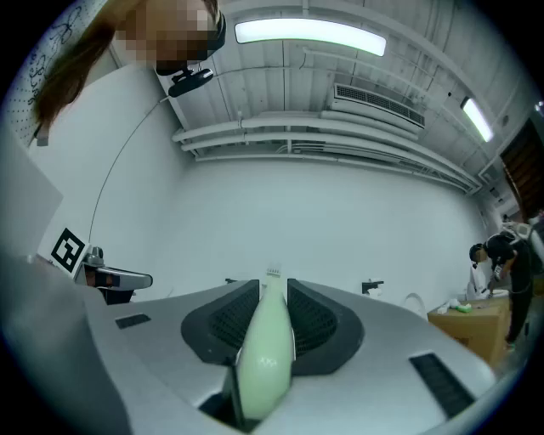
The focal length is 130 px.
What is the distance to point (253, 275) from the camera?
1.003 meters

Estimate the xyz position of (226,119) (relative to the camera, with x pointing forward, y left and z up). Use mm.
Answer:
(1415, 620, 1291)

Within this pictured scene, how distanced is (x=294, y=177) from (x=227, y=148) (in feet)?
3.891

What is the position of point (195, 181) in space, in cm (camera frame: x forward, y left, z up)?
(153.3, 102.9, 46.7)

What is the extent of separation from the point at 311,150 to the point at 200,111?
157.6 centimetres

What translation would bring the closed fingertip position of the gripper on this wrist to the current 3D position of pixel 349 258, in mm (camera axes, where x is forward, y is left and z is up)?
(897, -680, -320)

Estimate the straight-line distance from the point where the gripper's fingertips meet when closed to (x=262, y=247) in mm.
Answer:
1029

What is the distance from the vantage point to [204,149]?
5.603 feet

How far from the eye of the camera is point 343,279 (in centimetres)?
93.2

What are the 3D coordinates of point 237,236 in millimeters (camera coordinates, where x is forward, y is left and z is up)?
(1164, 331, -189)

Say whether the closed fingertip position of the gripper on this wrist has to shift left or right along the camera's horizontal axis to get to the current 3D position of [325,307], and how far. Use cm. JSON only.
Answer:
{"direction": "right", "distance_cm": 3.6}

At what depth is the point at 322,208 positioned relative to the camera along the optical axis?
48.82 inches

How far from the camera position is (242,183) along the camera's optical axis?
145.2cm

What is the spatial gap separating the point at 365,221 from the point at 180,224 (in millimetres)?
1980

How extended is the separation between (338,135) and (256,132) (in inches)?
36.92

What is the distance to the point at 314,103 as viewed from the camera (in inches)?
46.74

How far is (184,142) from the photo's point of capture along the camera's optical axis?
1.375 meters

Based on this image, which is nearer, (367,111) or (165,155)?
(367,111)

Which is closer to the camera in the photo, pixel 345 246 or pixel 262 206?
pixel 345 246

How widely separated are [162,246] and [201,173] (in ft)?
3.451

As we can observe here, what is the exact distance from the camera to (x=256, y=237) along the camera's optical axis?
1151 mm

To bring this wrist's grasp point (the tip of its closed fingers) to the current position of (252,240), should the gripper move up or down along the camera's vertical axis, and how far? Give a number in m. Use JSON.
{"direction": "down", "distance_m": 0.169}

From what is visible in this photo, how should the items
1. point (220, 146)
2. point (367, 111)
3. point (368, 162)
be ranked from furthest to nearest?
point (220, 146), point (368, 162), point (367, 111)

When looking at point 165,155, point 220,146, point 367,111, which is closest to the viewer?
point 367,111

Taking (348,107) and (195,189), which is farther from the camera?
(195,189)

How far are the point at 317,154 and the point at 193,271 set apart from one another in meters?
1.897

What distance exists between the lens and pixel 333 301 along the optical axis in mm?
65
